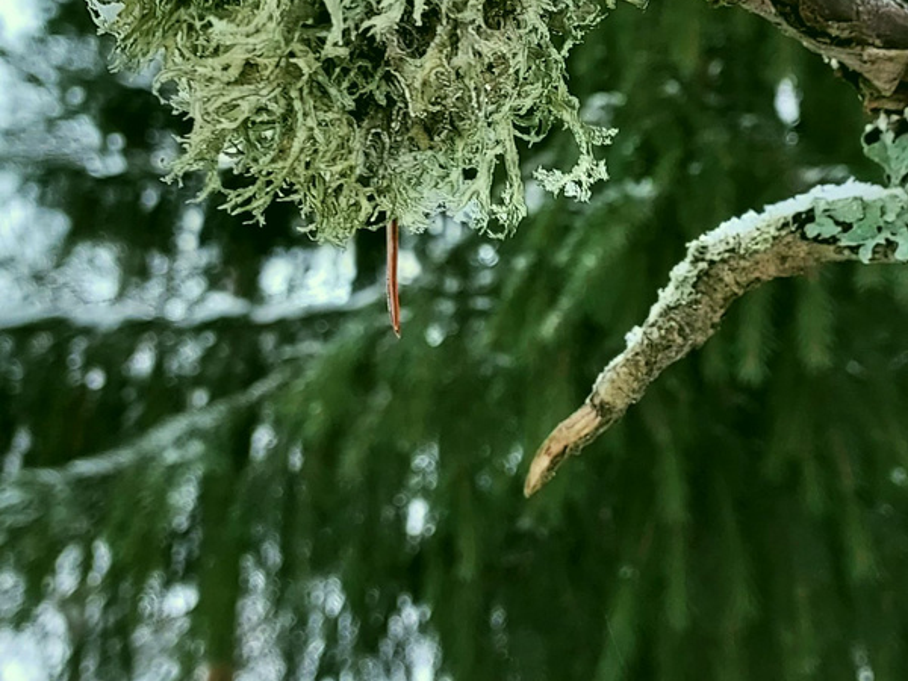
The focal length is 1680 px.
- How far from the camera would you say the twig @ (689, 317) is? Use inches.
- 8.2 in
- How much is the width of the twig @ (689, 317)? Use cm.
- 0.8 cm
